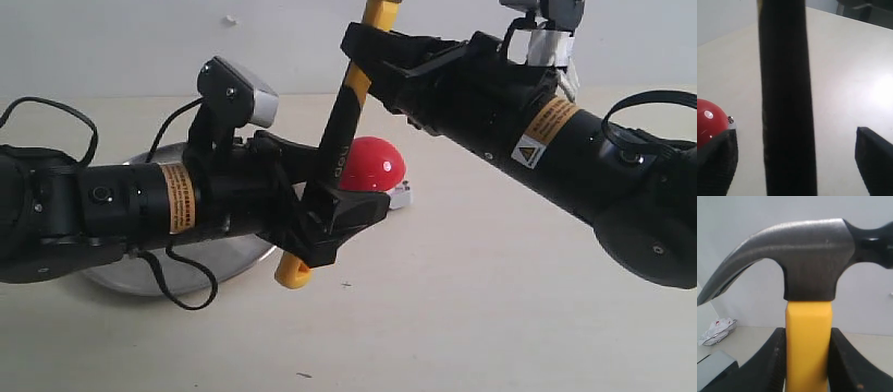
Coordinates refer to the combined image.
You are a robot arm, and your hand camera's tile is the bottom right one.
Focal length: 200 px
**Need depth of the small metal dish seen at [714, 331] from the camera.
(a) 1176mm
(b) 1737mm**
a

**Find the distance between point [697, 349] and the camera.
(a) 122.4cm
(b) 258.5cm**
a

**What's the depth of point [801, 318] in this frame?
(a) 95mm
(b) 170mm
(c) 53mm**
a

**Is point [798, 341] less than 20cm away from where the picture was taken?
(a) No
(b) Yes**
b

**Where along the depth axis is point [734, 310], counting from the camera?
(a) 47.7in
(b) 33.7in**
a

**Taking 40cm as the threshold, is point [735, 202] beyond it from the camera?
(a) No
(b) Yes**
b

